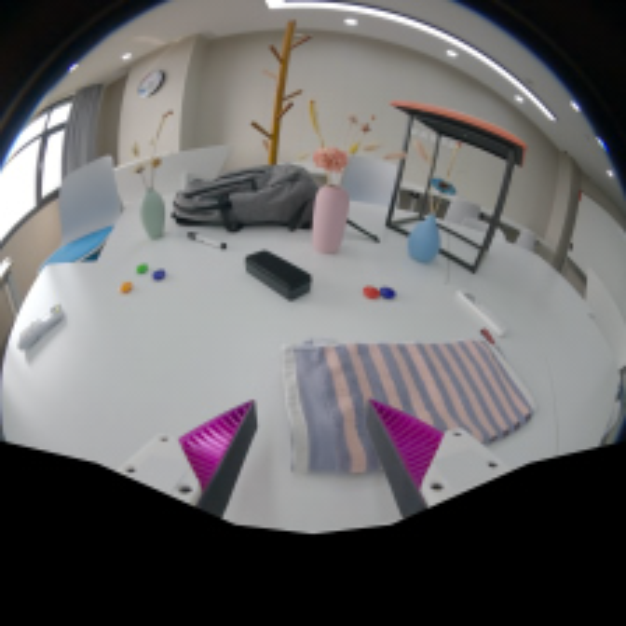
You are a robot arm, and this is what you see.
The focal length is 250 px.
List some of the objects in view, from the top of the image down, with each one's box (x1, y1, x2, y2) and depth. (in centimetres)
1. white chair: [115, 145, 229, 204]; 119.9 cm
2. white chair: [341, 156, 397, 207]; 141.4 cm
3. gray backpack: [173, 165, 319, 232]; 58.3 cm
4. pink vase: [313, 184, 349, 254]; 48.2 cm
5. green vase: [140, 187, 165, 240]; 50.6 cm
6. white chair: [444, 198, 481, 224]; 185.9 cm
7. blue vase: [408, 215, 439, 263]; 55.6 cm
8. striped cloth towel: [282, 341, 534, 472]; 26.6 cm

